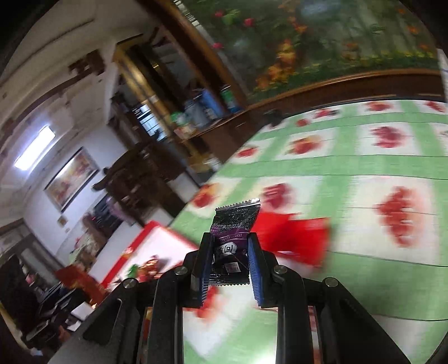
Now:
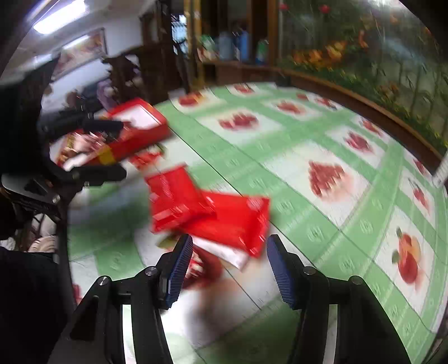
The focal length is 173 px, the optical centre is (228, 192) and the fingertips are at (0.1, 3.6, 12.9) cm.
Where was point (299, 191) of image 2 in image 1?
[387, 256]
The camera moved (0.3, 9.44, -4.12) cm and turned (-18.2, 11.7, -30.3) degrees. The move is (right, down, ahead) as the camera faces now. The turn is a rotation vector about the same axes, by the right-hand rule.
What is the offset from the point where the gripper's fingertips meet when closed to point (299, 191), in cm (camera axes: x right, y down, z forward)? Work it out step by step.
In image 1: (387, 256)
Lens distortion: too large to triangulate
Depth by eye ≈ 20.9 cm
Right of the camera ≈ 9.0 cm
Down from the camera ≈ -0.1 cm
From the fingertips = (right, down, depth) - fingertips = (9.0, -0.1, 20.9) - (0.1, 3.6, 12.9) = (8.9, -3.7, 8.0) cm
Between the fingers? no
